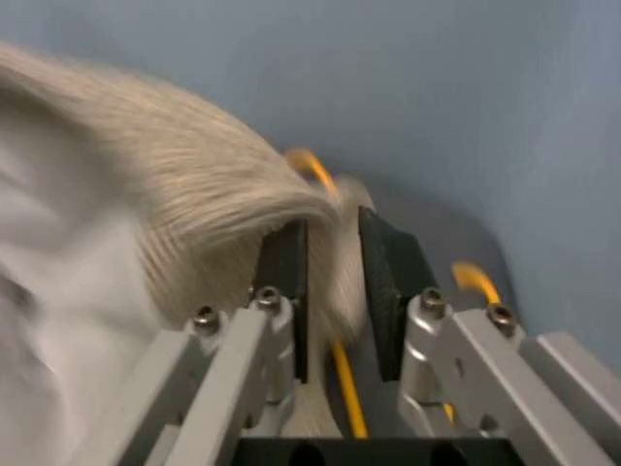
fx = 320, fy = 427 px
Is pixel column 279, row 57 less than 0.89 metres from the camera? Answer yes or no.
yes
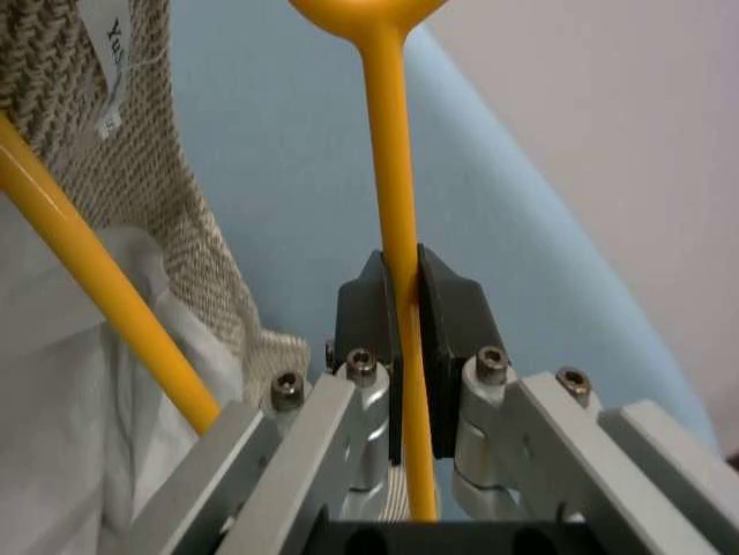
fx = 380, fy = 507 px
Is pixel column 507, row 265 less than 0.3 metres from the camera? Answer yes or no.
no
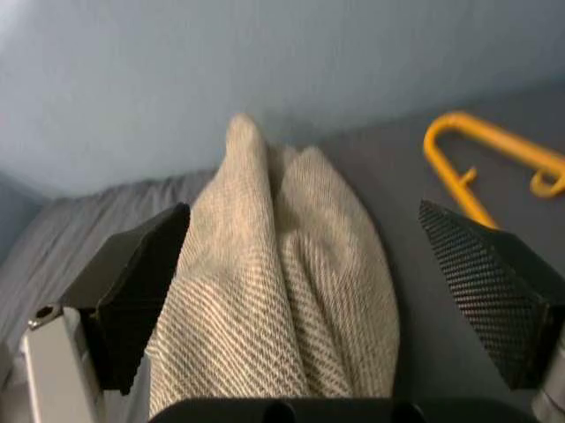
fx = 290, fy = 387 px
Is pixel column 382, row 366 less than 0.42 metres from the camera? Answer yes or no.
yes
